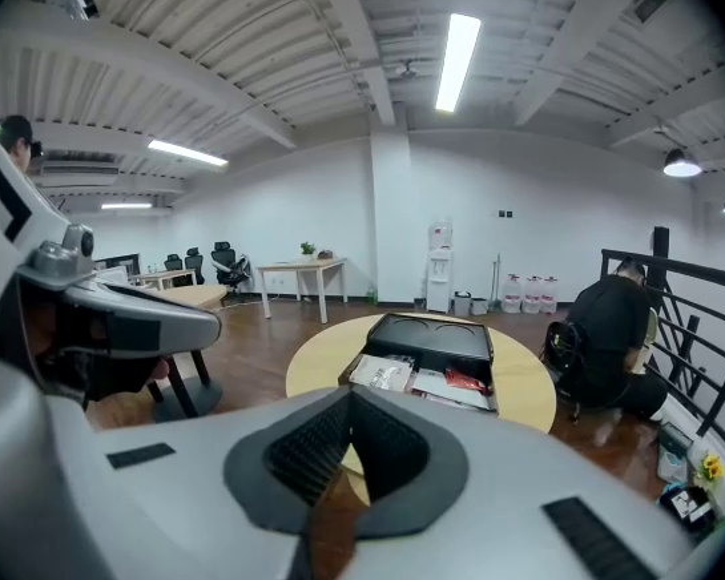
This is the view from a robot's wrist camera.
Tell me the distance between point [205, 245] and point [272, 210]. Answer in metres.
About 2.19 m, straight-line.
Could you estimate how far point [466, 254] is from the camera in metres?
Roughly 2.65 m from the viewpoint.
Which one's further back, point [272, 210] or point [394, 257]?
Point [272, 210] is deeper.
Please tell me the depth of point [524, 245] as seen from the camera. Answer in metres.
Depth: 2.39 m.
